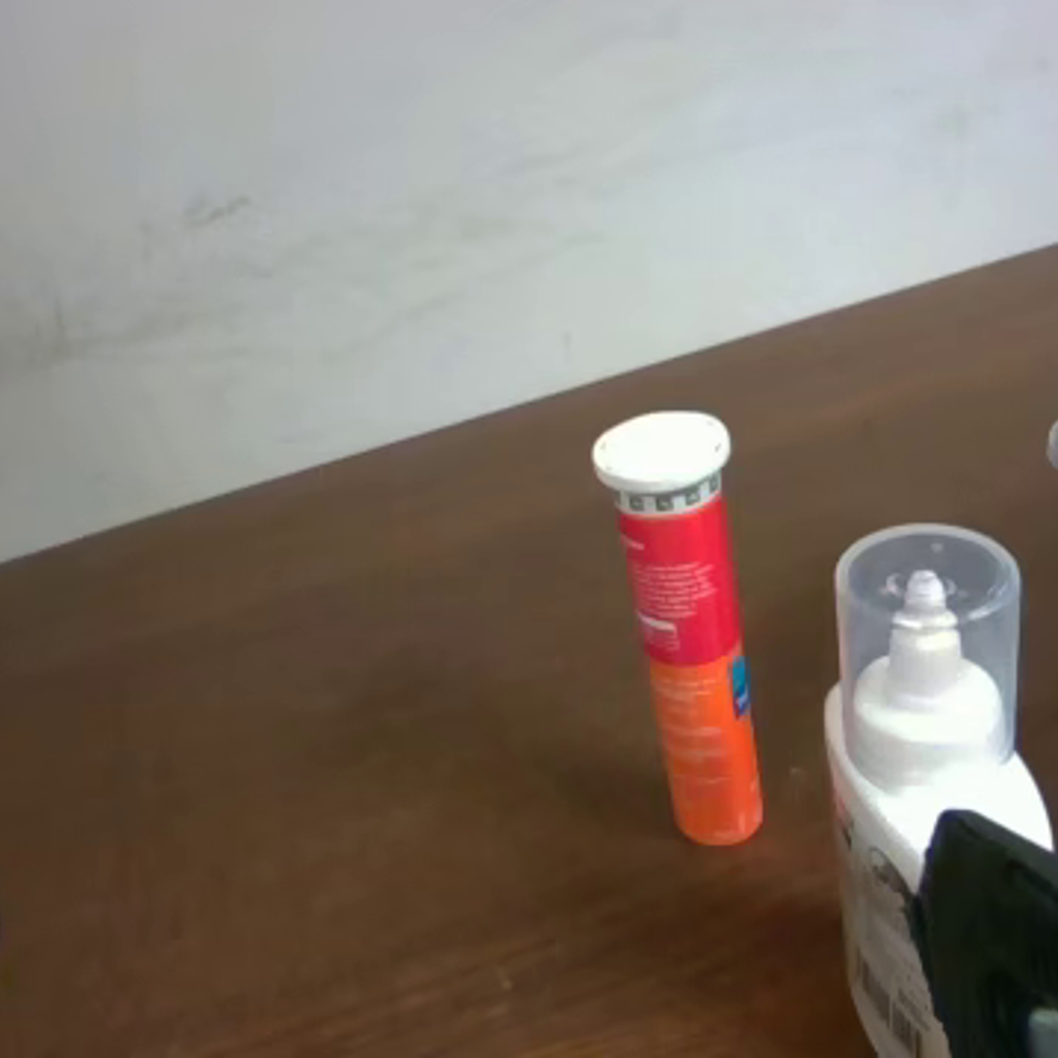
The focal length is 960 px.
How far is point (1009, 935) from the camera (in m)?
0.080
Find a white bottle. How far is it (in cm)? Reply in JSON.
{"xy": [917, 722], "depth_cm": 17.8}
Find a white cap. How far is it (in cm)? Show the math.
Location: (660, 450)
Edge pixels: (592, 452), (728, 452)
Size in the image = 728 - 592 = 136 px
Physical size ≈ 3.4 cm
Depth = focal length × physical size / size in the image = 960 × 3.4 / 136 = 24.0 cm
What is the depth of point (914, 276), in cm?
64.1
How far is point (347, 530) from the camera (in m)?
0.547
